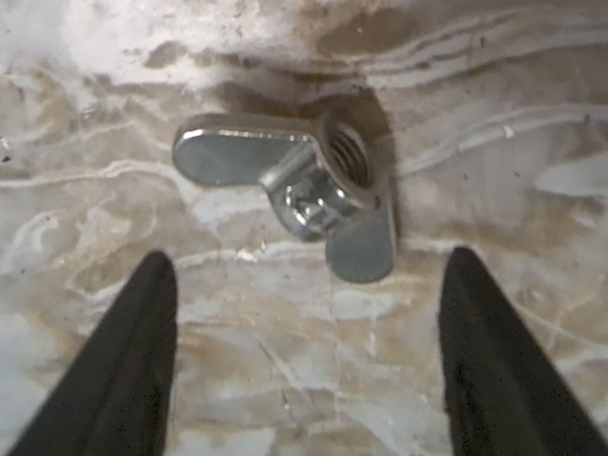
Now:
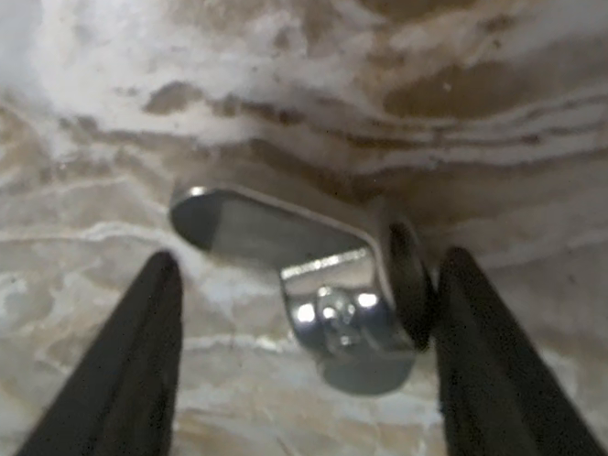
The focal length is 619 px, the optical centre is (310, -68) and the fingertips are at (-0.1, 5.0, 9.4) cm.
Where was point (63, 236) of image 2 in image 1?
[87, 176]
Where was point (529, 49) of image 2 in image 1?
out of view
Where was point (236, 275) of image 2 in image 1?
[219, 197]
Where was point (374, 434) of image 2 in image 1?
[334, 330]
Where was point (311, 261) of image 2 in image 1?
[278, 169]
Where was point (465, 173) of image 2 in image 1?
[379, 96]
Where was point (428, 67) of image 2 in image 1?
[345, 15]
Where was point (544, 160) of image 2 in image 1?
[433, 81]
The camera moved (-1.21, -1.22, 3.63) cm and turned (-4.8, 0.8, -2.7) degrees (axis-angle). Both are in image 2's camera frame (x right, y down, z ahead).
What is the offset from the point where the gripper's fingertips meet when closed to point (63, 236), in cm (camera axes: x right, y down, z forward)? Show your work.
Match in image 1: (87, 176)
Lens distortion: small
With the camera's turn undone = (87, 176) rotated by (4.8, -0.8, 2.7) degrees = (74, 108)
Parallax in y = 108 - 236 = -128 px
Pixels from centre = 108 - (-68) = 176 px
Depth = (focal length × move down - pixels from centre × move ahead) / parallax = (619 × (-1.22) - 176 × 3.63) / (-128) = (-755.18 - 638.88) / (-128) = -1394.06 / (-128) = 10.9 cm
Right of the camera ≈ -4.4 cm
Down from the camera ≈ 5.0 cm
Offset = (right, down, depth) - fingertips = (-4.4, 5.0, 10.9) - (-0.1, 5.0, 9.4) = (-4.3, 0.0, 1.5) cm
If I closed now, would that point be between the fingertips? maybe
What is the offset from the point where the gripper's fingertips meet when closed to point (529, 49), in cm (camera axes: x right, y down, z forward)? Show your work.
Match in image 1: out of view, so can't triangulate
Depth ≈ 8.4 cm
Right of the camera = (x - centre x) × depth / focal length = (529 - 310) × 8.4 / 619 = 3.0 cm
Down from the camera = (y - centre y) × depth / focal length = (49 - (-68)) × 8.4 / 619 = 1.6 cm
Offset = (right, down, depth) - fingertips = (3.0, 1.6, 8.4) - (-0.1, 5.0, 9.4) = (3.1, -3.4, -1.0) cm
If I closed now, would that point be between the fingertips? no
